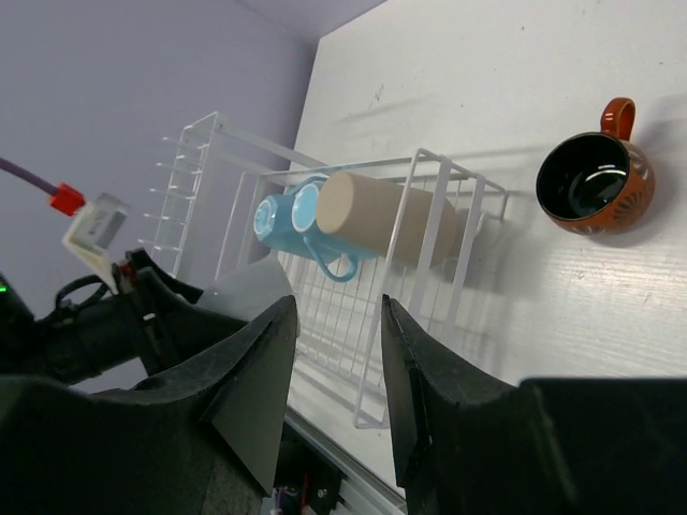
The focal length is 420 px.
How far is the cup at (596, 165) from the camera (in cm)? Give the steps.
Real size ≈ 8.2 cm
Endpoints: (572, 137), (640, 216)
Apparent size = √((640 - 572)² + (216 - 137)²) = 104 px
Distance = focal length · real size / apparent size = 420 · 8.2 / 104 = 33.1 cm
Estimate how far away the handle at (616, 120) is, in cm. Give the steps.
Real size ≈ 3.0 cm
Endpoints: (613, 136), (623, 97)
Apparent size = √((623 - 613)² + (136 - 97)²) = 40 px
Distance = focal length · real size / apparent size = 420 · 3.0 / 40 = 31.5 cm
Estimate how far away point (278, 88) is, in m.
0.885
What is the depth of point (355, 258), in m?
0.540
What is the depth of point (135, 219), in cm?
74.7
